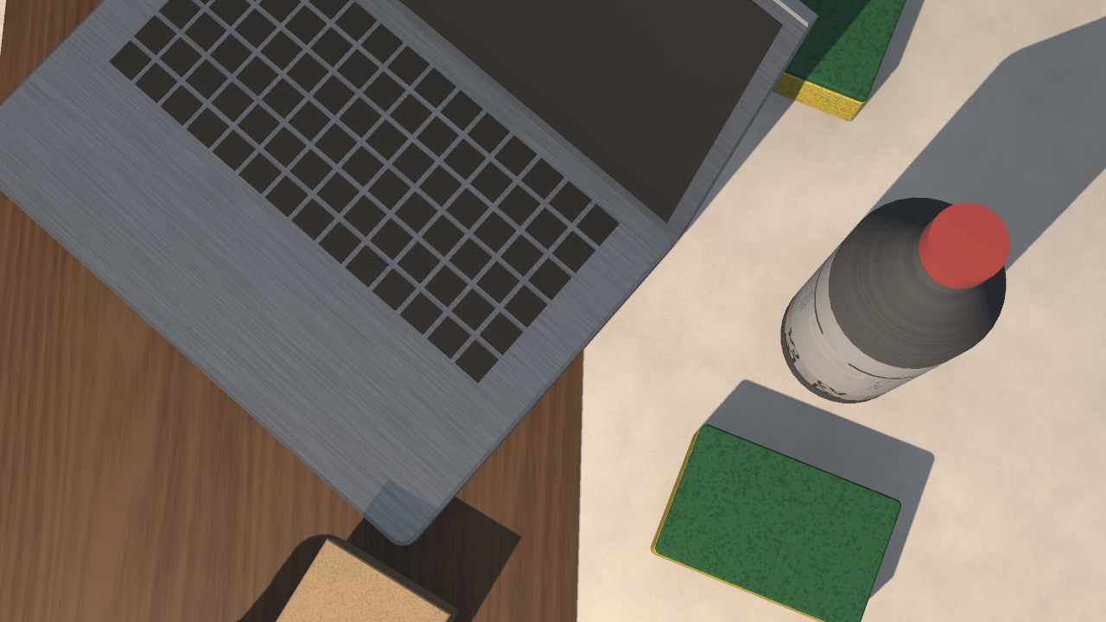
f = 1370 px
How far off is point (396,149) from whoever took this picture (inches)? Number only.
=> 28.3
Is the laptop at (387,199) nearer to the point the photo was taken from than the bottle at (897,299)? (Y/N)
=> N
Based on this photo, what's the distance between the sponge at (776,527) and the laptop at (387,199) (inches)? Number only.
=> 10.2
The sponge at (776,527) — depth (inches)? Number only.
=> 25.9
How much greater is the camera distance to point (284,342) than to point (883,220) (inches)? Number only.
=> 5.7
Depth to point (424,494), please. In inches, please. Number only.
=> 27.1
